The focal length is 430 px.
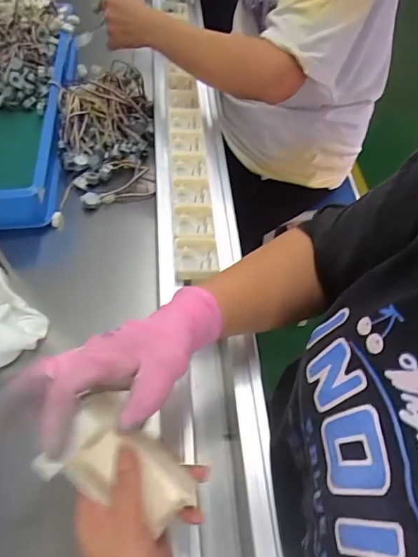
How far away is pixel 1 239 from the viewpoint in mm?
713

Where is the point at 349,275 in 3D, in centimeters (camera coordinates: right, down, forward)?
(10.9, -0.3, 33.4)

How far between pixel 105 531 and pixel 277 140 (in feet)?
2.351

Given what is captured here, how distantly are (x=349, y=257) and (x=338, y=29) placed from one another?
0.397 metres

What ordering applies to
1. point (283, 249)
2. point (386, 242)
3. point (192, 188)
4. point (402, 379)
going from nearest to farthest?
point (402, 379)
point (386, 242)
point (283, 249)
point (192, 188)

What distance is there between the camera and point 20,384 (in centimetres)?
29.6

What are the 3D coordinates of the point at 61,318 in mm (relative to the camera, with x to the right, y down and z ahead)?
(-279, 76, 809)

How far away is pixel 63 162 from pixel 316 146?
0.488 metres

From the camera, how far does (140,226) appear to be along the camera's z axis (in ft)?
2.629

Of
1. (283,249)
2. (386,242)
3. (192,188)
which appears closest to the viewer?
(386,242)

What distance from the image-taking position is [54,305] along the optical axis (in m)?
0.797

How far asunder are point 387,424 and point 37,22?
38.89 inches

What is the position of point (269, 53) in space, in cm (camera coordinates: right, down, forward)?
(8.2, -30.7, 57.3)

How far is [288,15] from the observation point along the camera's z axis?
564mm

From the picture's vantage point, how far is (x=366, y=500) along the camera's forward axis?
0.252m

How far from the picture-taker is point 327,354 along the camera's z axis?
0.307m

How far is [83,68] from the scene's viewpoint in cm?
94.6

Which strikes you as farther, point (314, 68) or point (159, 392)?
point (314, 68)

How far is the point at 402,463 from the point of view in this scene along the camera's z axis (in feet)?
0.793

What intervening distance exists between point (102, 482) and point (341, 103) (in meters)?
0.762

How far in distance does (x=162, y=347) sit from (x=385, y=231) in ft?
0.585

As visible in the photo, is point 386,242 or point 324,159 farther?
point 324,159
